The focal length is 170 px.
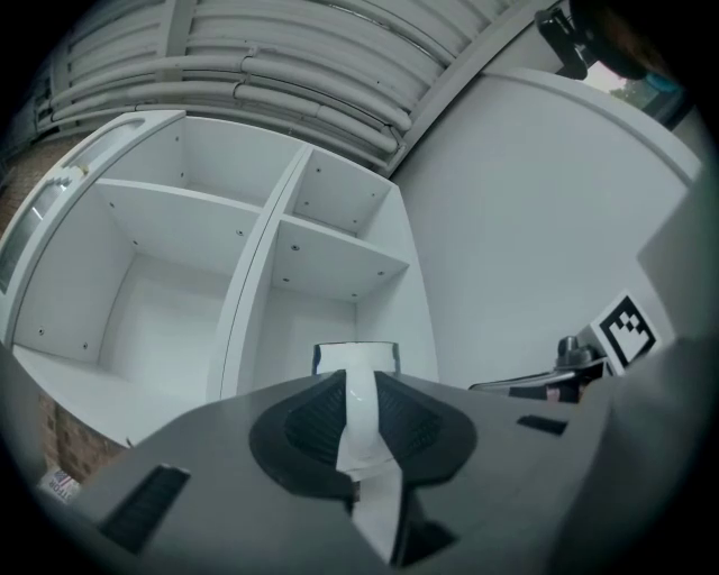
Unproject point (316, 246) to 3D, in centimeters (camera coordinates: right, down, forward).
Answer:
(-7.8, -7.3, 29.0)

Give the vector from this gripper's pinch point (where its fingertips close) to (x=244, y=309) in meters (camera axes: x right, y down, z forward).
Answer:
(-0.134, -0.030, 0.053)

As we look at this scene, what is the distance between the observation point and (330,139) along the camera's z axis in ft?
2.694

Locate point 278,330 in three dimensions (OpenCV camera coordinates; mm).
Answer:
(-201, 106, 386)

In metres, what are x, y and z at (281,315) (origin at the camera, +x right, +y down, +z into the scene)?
(-0.200, 0.070, 0.405)

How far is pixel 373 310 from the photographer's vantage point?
42.7cm

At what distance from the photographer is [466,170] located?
0.646 m

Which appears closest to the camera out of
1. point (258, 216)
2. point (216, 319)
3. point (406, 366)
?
point (258, 216)

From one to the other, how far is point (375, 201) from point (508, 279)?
512 mm

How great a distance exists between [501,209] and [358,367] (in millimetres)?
741

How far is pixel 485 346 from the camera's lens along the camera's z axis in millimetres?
467

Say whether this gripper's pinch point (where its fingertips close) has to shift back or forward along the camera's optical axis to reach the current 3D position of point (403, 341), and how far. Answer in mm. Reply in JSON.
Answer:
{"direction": "forward", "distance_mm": 203}

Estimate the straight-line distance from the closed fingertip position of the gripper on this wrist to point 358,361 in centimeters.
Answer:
1.4

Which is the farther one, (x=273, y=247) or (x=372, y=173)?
(x=372, y=173)

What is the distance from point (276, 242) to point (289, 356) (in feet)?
0.877

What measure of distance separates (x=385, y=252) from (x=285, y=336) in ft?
1.009

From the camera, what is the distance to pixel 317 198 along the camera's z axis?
519mm

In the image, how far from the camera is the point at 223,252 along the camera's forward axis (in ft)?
0.944

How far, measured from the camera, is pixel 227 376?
12.7 cm

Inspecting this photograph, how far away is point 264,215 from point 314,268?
15.4 cm

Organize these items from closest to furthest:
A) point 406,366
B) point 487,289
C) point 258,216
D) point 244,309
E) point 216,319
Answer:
point 244,309 < point 258,216 < point 406,366 < point 216,319 < point 487,289

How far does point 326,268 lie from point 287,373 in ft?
0.857

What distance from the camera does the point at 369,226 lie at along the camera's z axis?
0.573 m

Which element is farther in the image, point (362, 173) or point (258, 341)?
point (362, 173)

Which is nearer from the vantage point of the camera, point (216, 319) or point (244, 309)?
point (244, 309)

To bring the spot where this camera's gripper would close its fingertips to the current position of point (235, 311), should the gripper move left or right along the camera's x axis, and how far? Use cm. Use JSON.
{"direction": "left", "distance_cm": 14.2}

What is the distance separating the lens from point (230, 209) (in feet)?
0.676
